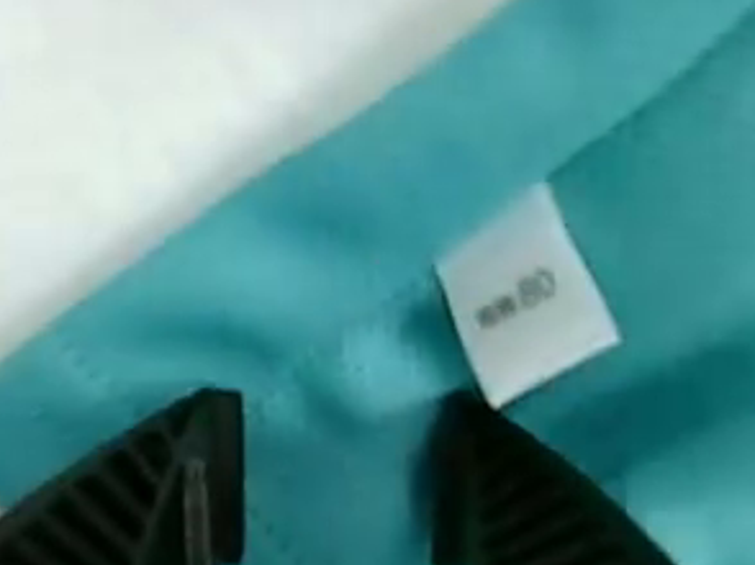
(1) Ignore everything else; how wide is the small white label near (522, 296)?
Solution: ~1.5 centimetres
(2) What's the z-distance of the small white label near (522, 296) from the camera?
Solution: ~12.6 centimetres
